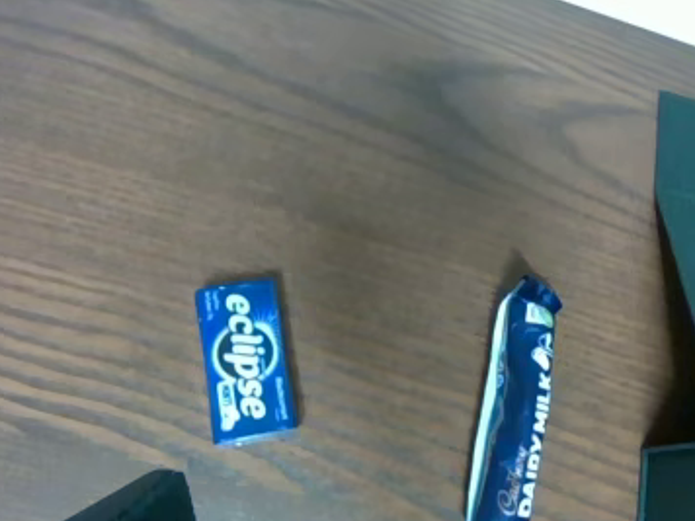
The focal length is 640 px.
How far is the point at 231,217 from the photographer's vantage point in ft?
1.19

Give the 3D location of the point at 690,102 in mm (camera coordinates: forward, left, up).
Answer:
(411, -237, 110)

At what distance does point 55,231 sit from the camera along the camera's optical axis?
1.166 feet

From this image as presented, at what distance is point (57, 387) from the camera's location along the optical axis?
330 mm

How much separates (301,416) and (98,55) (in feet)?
0.78

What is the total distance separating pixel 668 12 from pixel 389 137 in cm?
21.9

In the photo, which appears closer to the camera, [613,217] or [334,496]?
[334,496]

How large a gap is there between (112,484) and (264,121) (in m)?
0.21

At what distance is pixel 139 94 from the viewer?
0.38 meters

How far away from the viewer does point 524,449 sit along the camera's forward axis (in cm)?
30.5

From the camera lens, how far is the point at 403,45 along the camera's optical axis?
407mm

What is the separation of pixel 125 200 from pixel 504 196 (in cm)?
21.3

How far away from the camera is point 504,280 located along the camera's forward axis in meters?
0.36

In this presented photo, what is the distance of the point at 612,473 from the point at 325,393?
164mm

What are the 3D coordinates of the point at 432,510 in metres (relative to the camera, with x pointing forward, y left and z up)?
(0.320, -0.044, -0.129)

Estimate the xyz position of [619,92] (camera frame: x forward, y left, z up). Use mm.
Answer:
(409, -184, 114)

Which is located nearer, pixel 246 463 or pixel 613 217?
pixel 246 463

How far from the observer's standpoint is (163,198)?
0.36m

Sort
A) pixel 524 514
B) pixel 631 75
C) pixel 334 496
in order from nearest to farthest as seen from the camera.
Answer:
pixel 524 514
pixel 334 496
pixel 631 75

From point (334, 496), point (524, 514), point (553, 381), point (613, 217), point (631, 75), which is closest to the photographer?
point (524, 514)

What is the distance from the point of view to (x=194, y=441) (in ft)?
1.07

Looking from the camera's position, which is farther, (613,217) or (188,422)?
(613,217)

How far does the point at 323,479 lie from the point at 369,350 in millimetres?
70
